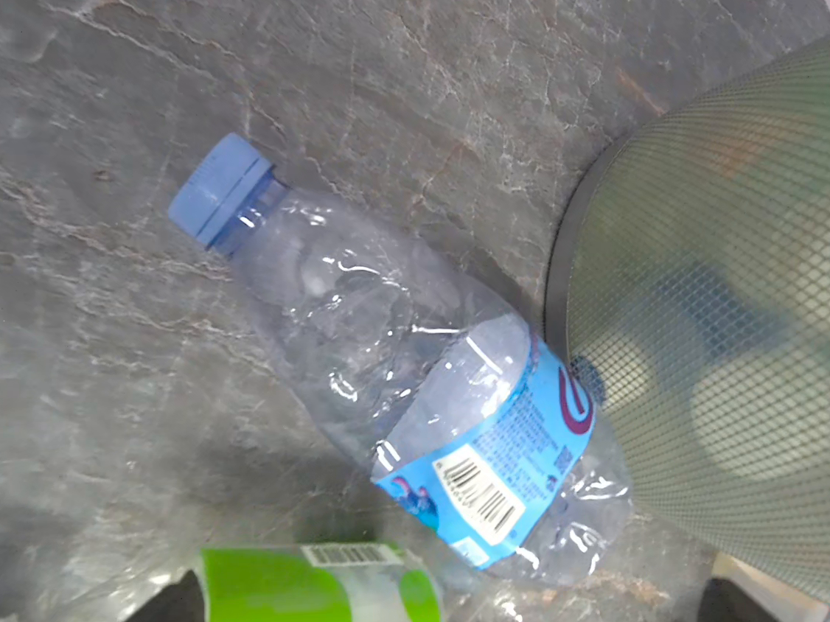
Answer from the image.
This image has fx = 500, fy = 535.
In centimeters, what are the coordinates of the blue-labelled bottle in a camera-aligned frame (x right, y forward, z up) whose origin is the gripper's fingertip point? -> (-0.5, 6.7, 3.9)
